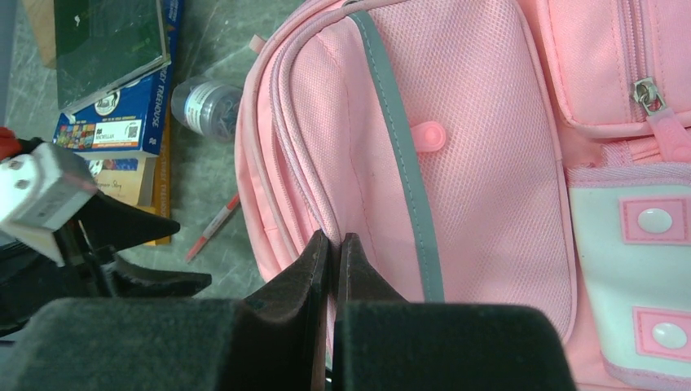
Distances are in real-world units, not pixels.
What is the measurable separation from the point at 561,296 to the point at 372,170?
12.7 cm

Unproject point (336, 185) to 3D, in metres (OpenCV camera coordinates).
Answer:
(-0.006, -0.003, 0.139)

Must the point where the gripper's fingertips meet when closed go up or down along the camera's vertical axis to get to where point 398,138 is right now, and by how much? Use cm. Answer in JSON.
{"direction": "up", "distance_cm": 4.3}

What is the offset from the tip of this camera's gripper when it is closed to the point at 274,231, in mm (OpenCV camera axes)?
(-31, 0, 20)

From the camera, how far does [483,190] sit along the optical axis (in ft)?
0.566

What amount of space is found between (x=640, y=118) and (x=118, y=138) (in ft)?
1.414

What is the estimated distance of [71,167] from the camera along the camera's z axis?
0.215 m

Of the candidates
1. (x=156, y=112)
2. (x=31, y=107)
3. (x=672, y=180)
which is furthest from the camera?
(x=31, y=107)

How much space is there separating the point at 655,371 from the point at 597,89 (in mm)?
146

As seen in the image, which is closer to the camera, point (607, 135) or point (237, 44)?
point (607, 135)

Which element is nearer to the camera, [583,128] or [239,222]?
[583,128]

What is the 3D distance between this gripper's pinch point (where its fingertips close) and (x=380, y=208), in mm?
26

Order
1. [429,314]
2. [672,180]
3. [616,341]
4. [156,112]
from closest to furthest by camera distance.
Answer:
[429,314]
[672,180]
[616,341]
[156,112]

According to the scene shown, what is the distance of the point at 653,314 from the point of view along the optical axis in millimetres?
175

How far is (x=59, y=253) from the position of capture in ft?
0.763

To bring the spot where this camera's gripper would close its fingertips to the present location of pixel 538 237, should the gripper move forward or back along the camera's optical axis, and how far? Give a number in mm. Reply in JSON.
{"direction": "forward", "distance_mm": 36}

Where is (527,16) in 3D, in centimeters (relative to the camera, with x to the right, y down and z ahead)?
(8.9, -8.9, 17.6)

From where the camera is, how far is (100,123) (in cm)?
37.8

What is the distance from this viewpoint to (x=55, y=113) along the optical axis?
50.5cm

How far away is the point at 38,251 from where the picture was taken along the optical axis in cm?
22.5

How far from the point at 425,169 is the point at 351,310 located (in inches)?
5.56

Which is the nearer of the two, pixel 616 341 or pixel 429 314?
pixel 429 314

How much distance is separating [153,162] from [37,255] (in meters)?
0.178

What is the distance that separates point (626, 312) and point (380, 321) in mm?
211

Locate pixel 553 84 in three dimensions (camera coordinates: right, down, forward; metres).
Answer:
(0.102, -0.055, 0.178)

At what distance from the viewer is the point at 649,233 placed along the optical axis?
169 millimetres

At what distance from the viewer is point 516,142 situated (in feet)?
0.563
